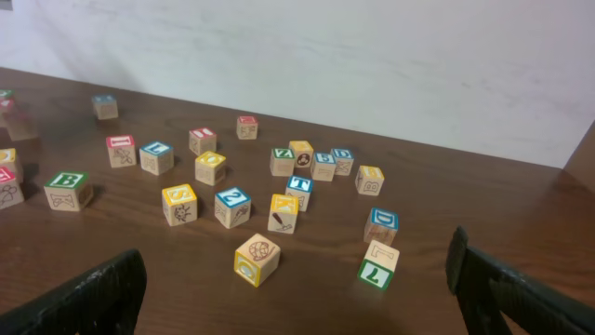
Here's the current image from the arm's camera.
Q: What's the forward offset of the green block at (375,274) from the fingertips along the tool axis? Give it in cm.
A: 15.2
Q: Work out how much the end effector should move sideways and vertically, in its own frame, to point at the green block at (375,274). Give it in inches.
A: 3.1 right, 5.8 down
